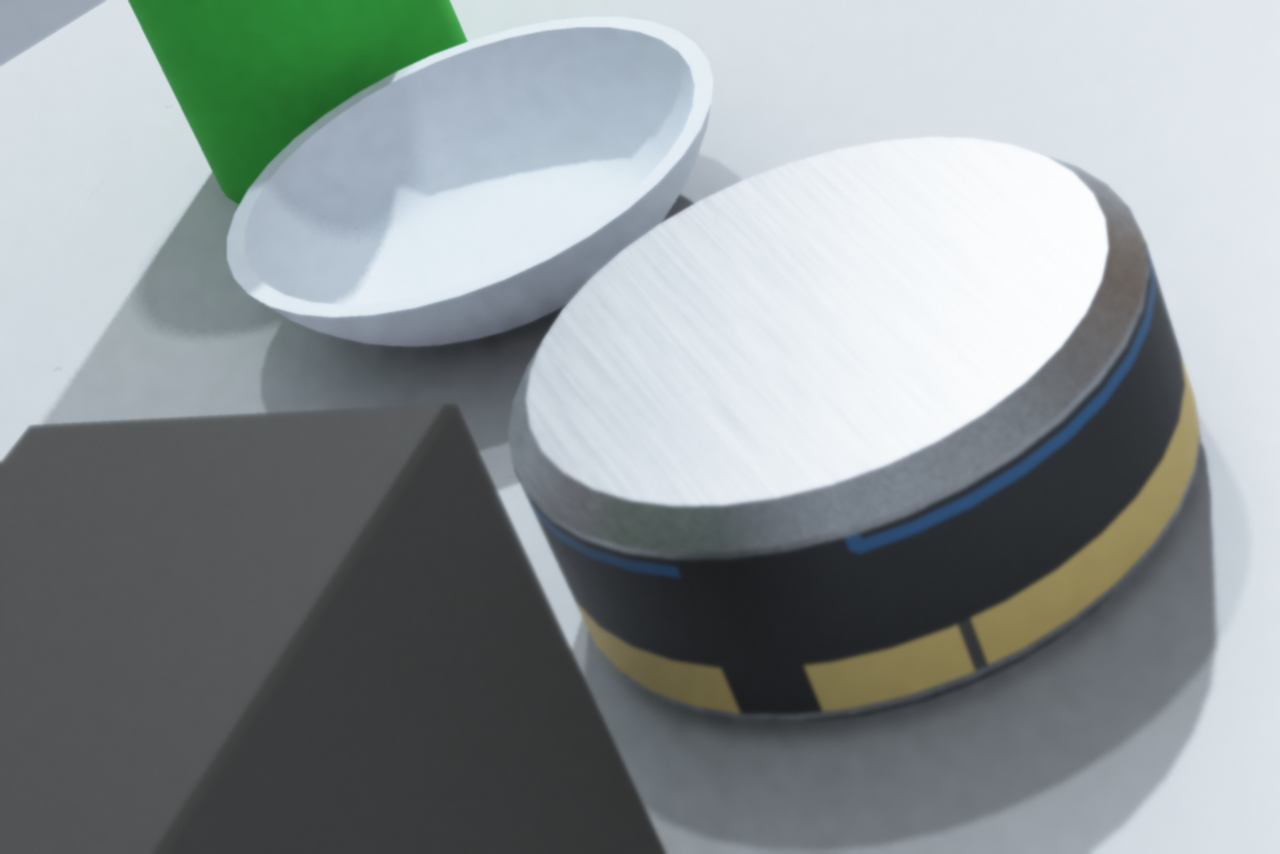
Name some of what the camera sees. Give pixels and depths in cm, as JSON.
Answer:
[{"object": "bowl", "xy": [476, 183], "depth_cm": 54.1}]

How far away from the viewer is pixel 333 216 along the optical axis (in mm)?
536

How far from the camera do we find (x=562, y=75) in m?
0.541

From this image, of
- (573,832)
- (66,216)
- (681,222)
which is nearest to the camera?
(573,832)

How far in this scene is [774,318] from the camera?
1.366 ft

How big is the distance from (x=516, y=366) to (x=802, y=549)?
0.123 meters

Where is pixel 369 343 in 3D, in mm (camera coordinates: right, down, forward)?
(-41, -13, 502)

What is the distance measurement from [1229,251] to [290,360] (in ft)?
0.506

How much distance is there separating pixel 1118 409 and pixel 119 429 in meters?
0.119

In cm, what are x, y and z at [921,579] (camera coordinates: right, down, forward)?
(3.3, 1.8, 38.7)

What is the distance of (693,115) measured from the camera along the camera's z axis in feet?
1.638

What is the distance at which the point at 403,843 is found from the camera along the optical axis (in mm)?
330

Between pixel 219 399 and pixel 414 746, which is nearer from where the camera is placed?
pixel 414 746

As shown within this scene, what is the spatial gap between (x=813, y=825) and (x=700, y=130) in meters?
0.140

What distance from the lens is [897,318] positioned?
0.407 meters

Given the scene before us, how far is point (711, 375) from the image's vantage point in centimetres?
41.1

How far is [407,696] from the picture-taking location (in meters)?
0.331

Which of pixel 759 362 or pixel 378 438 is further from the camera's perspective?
pixel 759 362
